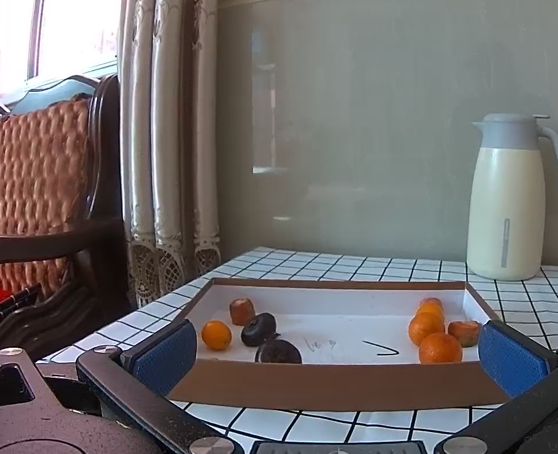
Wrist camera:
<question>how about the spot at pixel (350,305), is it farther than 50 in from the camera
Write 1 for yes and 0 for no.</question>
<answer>0</answer>
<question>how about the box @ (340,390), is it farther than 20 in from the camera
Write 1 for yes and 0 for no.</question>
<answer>0</answer>
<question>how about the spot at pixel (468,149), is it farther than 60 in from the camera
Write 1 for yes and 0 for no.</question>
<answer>0</answer>
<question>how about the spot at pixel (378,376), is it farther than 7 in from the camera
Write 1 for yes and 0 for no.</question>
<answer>1</answer>
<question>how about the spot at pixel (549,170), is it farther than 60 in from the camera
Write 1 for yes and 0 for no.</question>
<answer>0</answer>
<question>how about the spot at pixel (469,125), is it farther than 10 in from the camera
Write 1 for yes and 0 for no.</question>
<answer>1</answer>
